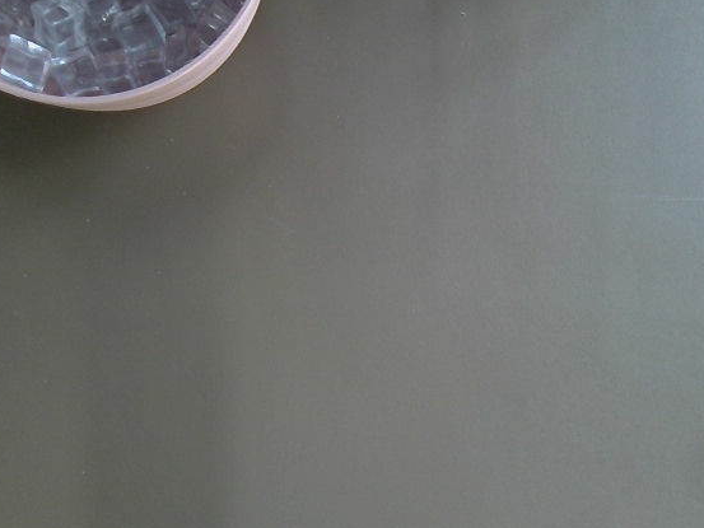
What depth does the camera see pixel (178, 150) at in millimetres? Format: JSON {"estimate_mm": 393}
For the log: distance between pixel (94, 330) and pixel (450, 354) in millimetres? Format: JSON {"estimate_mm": 236}
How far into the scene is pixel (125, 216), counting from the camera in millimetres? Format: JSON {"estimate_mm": 390}
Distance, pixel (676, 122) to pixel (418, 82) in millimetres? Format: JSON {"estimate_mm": 182}
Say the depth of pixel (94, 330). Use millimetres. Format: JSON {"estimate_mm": 386}
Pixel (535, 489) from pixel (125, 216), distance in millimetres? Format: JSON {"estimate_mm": 330}
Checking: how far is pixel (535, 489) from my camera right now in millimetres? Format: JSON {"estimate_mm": 395}
